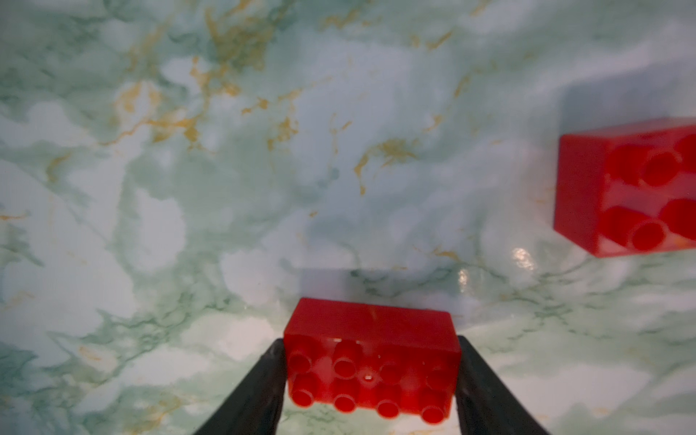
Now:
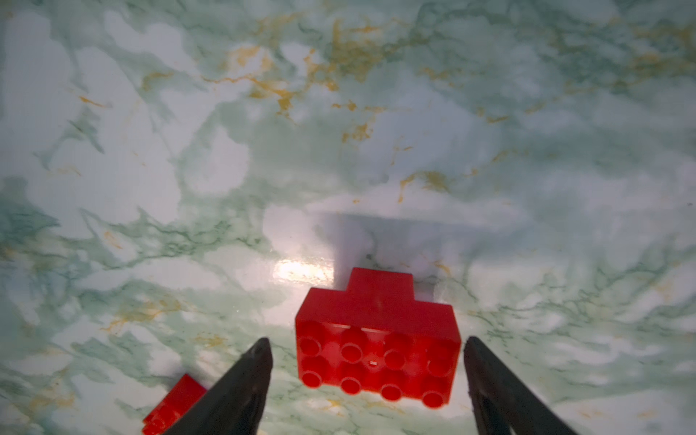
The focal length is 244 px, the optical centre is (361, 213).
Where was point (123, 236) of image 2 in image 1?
[96, 345]
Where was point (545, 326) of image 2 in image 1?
[609, 280]
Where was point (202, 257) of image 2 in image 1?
[179, 341]
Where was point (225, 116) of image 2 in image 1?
[139, 175]
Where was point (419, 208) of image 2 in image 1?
[389, 191]
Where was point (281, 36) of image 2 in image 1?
[157, 59]
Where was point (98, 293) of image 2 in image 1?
[99, 414]
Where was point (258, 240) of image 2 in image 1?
[227, 301]
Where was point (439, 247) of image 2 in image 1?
[432, 230]
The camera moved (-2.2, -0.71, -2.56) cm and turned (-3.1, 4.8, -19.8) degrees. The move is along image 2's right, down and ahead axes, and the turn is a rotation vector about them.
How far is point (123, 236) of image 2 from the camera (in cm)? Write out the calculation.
Match in image 1: (96, 345)
Lens distortion: small, but non-square pixels can throw off triangulation
Depth by eye ≈ 14.2 cm
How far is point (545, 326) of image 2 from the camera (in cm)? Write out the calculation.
Match in image 1: (609, 280)
Lens distortion: small, but non-square pixels can throw off triangulation
Depth by eye ≈ 12.4 cm
